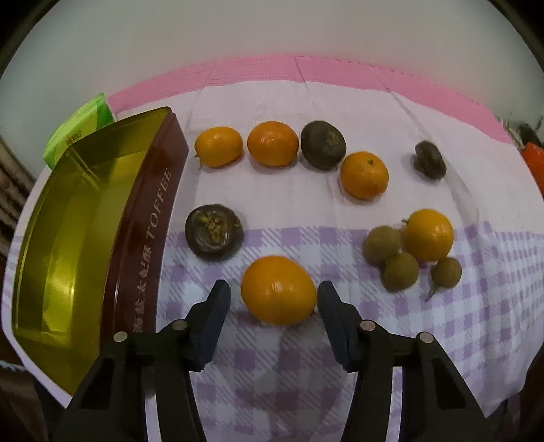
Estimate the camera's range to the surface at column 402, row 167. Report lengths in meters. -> About 0.17 meters.
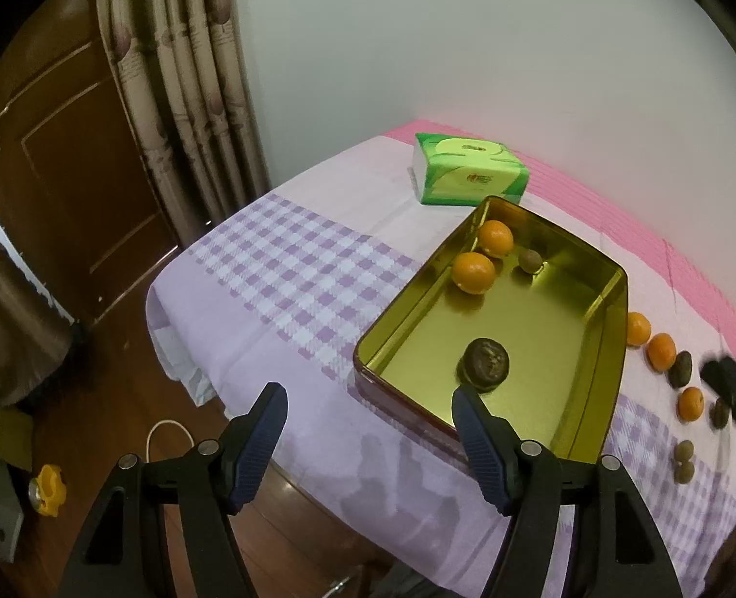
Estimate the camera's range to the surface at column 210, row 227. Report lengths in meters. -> About 1.03 meters.
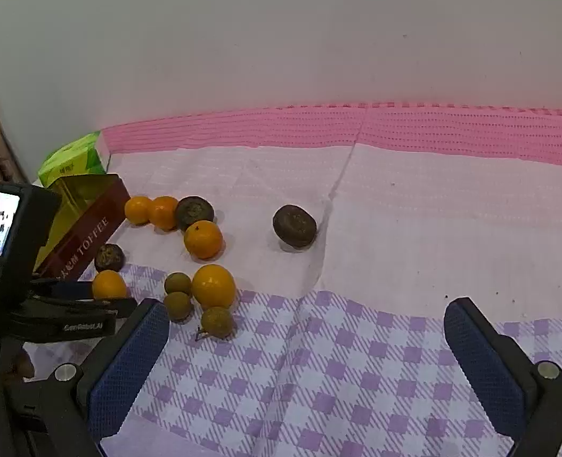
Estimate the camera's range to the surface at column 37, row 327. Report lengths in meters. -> About 0.16 meters.
